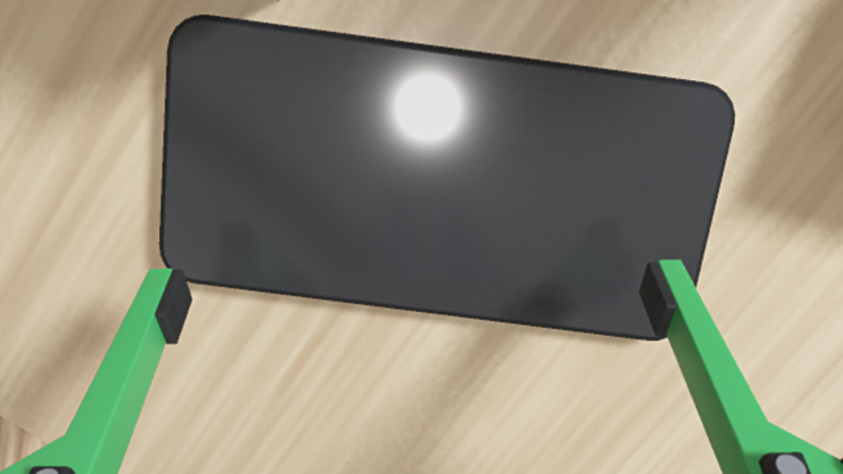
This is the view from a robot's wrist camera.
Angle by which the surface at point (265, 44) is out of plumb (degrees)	90
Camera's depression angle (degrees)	77
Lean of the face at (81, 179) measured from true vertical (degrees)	90
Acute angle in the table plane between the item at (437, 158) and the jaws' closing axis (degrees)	8
